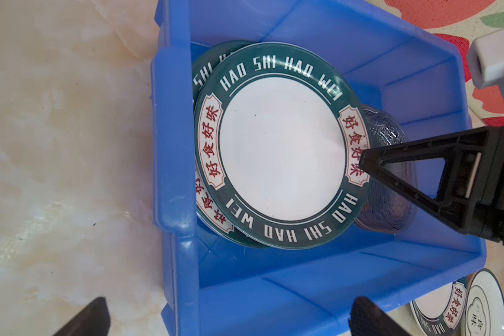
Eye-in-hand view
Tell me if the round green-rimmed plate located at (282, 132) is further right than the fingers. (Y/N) Y
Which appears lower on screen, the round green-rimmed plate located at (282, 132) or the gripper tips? the gripper tips
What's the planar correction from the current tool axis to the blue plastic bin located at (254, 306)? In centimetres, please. right 1.9 centimeters, then down 8.4 centimeters
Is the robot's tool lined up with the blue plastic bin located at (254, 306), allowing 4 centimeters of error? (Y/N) N
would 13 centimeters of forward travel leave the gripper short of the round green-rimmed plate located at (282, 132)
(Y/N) Y
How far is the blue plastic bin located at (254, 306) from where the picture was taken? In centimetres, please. about 18.6 centimeters
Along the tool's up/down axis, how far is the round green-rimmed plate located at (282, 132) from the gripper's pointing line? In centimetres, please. up 0.8 centimeters
